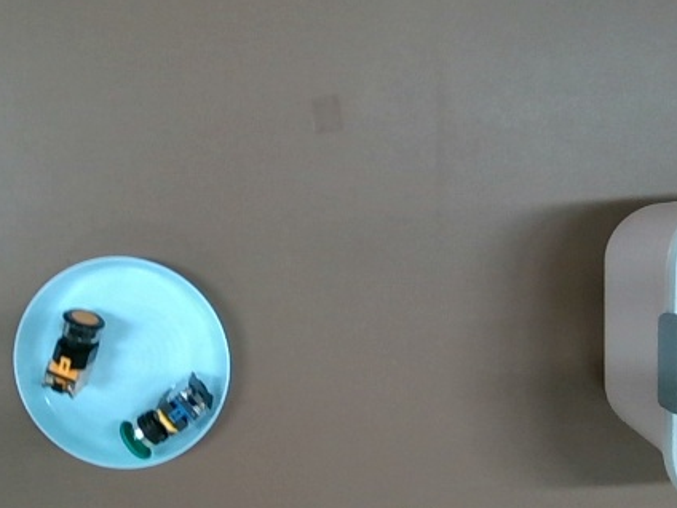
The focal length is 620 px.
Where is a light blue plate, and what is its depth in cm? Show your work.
Position in the image: (163, 336)
Opposite edges: (45, 285), (198, 439)
Size in pixels = √((198 − 45)² + (439 − 285)²) = 217 px
Real size ≈ 18.5 cm
Depth = focal length × real size ÷ size in pixels = 620 × 18.5 ÷ 217 = 52.9 cm
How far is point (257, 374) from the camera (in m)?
0.546
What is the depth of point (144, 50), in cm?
50.8
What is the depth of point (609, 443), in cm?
55.3
